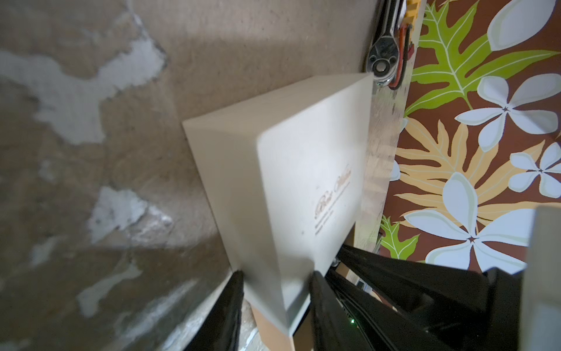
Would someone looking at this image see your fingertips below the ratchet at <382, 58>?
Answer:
Yes
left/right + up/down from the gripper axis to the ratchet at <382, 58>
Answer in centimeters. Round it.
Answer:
Right by 9 cm, up by 9 cm
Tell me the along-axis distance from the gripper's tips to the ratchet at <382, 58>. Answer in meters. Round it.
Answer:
0.14 m
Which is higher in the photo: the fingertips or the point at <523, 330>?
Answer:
The fingertips
